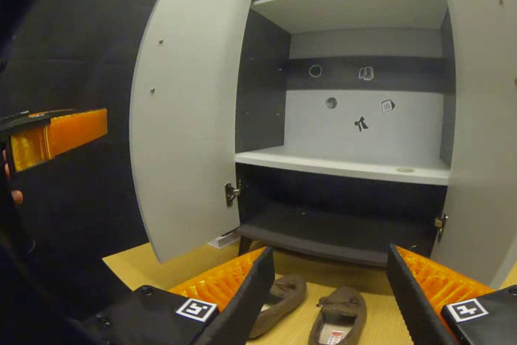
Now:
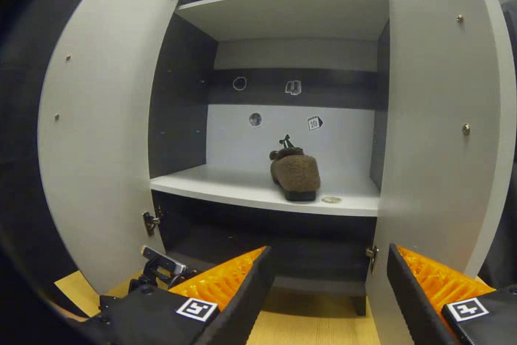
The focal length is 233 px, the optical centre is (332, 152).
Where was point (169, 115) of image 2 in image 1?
[252, 98]
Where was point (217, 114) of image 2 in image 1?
[294, 99]
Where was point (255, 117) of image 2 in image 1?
[331, 101]
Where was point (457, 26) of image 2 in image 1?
[499, 8]
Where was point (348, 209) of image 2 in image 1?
[420, 177]
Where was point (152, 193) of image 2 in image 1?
[236, 166]
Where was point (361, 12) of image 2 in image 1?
[420, 3]
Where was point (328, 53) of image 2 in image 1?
[395, 42]
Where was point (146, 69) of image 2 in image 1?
[229, 56]
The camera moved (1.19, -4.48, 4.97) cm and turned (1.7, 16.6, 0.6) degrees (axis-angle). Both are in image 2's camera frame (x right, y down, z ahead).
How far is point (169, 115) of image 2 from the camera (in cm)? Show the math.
Same point in image 1: (252, 98)
Lens distortion: too large to triangulate
Estimated depth ≈ 44.2 cm
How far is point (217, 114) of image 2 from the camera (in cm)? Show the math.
Same point in image 1: (294, 99)
Lens distortion: too large to triangulate
Estimated depth ≈ 63.1 cm
